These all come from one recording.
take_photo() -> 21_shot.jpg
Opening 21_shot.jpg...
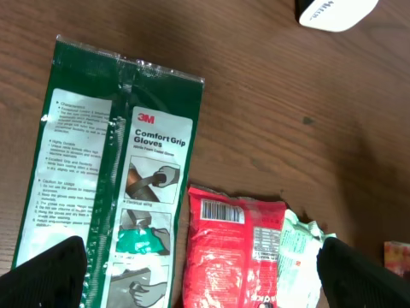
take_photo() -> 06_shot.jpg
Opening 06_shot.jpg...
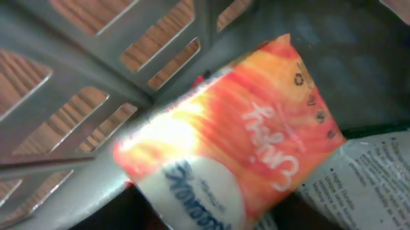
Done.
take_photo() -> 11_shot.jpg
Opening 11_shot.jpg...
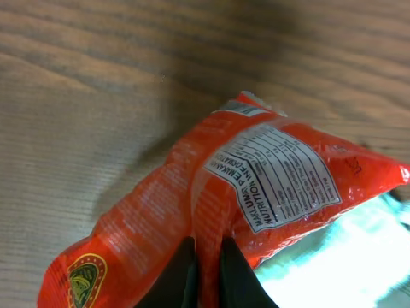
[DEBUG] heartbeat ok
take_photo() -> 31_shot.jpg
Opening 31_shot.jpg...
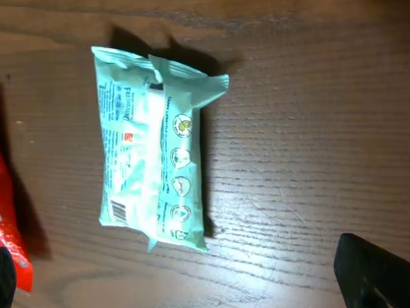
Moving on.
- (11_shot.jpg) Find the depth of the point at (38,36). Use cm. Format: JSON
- {"answer_cm": 18.1}
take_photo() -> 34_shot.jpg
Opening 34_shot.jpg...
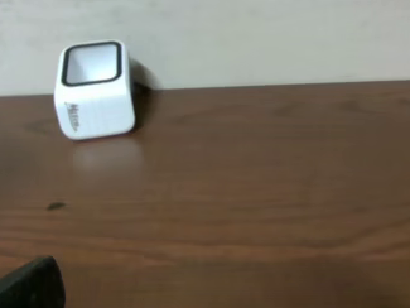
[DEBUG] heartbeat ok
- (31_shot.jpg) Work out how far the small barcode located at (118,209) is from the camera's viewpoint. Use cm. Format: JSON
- {"answer_cm": 21.0}
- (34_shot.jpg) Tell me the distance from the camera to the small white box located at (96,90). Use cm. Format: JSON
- {"answer_cm": 48.7}
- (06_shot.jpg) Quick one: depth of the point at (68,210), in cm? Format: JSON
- {"answer_cm": 9.3}
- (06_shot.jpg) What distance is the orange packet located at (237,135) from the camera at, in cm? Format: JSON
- {"answer_cm": 6.3}
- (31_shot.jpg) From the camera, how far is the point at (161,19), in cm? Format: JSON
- {"answer_cm": 18.6}
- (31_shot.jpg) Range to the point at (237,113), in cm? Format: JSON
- {"answer_cm": 19.6}
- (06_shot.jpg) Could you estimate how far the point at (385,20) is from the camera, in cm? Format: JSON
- {"answer_cm": 9.5}
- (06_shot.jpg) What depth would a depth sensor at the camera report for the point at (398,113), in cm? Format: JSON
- {"answer_cm": 9.9}
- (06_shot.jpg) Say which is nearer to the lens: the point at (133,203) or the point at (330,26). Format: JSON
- {"answer": "point at (133,203)"}
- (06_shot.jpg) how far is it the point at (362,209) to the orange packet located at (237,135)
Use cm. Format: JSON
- {"answer_cm": 7.9}
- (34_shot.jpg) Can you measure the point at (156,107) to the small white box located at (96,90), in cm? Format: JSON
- {"answer_cm": 10.7}
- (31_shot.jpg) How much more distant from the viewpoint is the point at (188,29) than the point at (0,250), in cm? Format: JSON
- {"answer_cm": 10.5}
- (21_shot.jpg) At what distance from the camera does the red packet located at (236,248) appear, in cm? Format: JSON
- {"answer_cm": 26.1}
